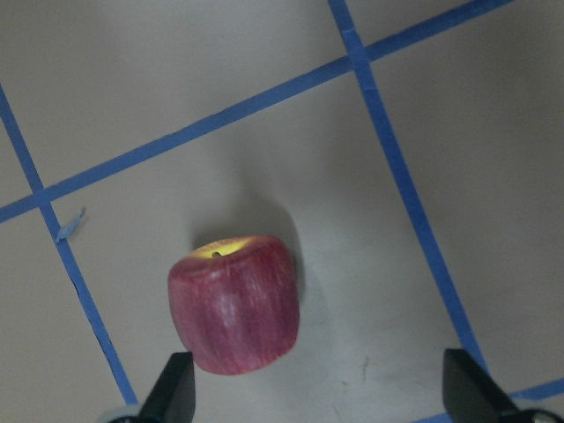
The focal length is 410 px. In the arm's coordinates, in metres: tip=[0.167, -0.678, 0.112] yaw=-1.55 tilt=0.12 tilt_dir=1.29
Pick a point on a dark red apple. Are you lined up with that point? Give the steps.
Dark red apple: at (232, 290)
Where the gripper would land: (324, 286)
Gap right in the image: about -0.046 m
Gap up in the image: about 0.014 m
Image right, in the arm's axes = (cos(yaw), sin(yaw)) = (cos(-1.55), sin(-1.55)) = (0.021, -1.000)
Image up, in the arm's axes = (-sin(yaw), cos(yaw)) = (1.000, 0.021)
Move = gap right * image right + gap up * image up = -0.046 * (0.021, -1.000) + 0.014 * (1.000, 0.021) = (0.013, 0.046) m
Target = tip + move = (0.167, -0.678) + (0.013, 0.046) = (0.180, -0.632) m
Length of the move = sqrt(0.013^2 + 0.046^2) = 0.048 m
Lined up (within 0.02 m)? 0.048 >= 0.02, so no
